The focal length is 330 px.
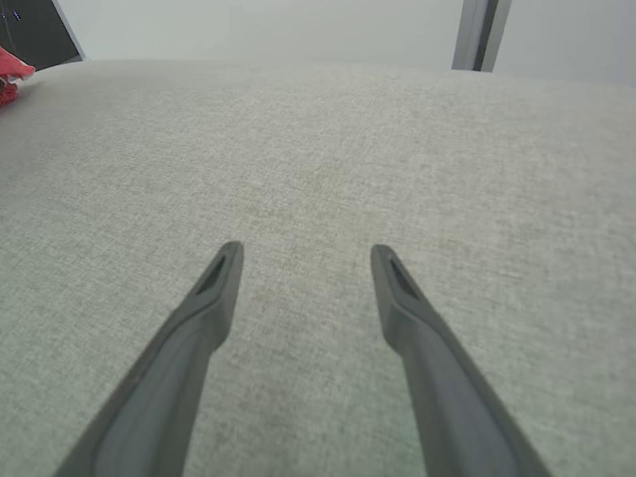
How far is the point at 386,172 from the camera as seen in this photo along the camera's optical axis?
16.9 centimetres

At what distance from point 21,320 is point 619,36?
68.3 cm

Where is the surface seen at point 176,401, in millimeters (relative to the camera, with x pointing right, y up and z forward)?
(-27, -31, 61)

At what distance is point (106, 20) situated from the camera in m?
0.778

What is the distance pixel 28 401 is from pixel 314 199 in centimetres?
13.6

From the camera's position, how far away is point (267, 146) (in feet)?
0.650

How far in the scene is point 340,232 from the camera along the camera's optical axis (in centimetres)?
14.3

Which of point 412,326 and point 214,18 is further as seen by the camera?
point 214,18

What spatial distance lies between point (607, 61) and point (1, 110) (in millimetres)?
759

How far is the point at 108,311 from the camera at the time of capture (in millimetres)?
128

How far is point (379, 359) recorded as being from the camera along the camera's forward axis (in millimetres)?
105

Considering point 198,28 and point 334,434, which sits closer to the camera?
point 334,434

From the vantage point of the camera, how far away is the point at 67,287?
13.8cm

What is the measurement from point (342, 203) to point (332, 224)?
0.015m

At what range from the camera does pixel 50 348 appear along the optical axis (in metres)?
0.119

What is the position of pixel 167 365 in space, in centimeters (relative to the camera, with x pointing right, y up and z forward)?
(-3.0, -2.5, 6.4)

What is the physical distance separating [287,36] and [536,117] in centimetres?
55.7

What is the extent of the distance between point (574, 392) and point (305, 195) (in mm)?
126

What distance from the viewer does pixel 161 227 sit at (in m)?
0.157

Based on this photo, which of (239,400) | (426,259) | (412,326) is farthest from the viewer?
(426,259)

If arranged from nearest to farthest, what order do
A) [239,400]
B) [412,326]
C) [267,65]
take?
1. [412,326]
2. [239,400]
3. [267,65]

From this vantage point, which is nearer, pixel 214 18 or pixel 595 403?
pixel 595 403

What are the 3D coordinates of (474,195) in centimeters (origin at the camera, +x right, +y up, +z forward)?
(7.3, 2.0, 15.2)
